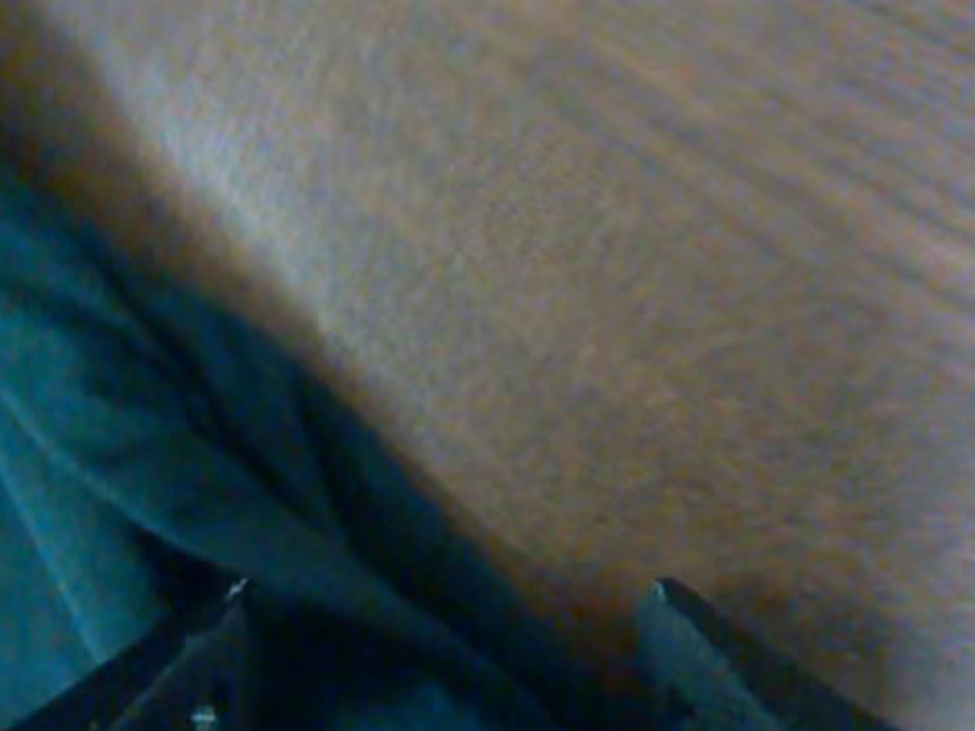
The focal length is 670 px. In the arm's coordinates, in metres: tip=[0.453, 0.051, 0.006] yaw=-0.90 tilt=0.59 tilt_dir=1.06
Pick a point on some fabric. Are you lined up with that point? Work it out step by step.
Fabric: pixel (71, 447)
Going straight down, the gripper lands at: (461, 597)
Error right in the image ≈ -0.065 m
Error up in the image ≈ 0.023 m
Image right, in the arm's axes = (cos(yaw), sin(yaw)) = (cos(-0.90), sin(-0.90)) = (0.622, -0.783)
Image up, in the arm's axes = (-sin(yaw), cos(yaw)) = (0.783, 0.622)
Move = error right × image right + error up × image up = -0.065 × (0.622, -0.783) + 0.023 × (0.783, 0.622) = (-0.022, 0.065) m
New position = tip + move = (0.453, 0.051) + (-0.022, 0.065) = (0.431, 0.116) m
Length of the move = √((-0.022)² + 0.065²) = 0.069 m
Lined up (within 0.02 m)? 0.069 ≥ 0.02, so no
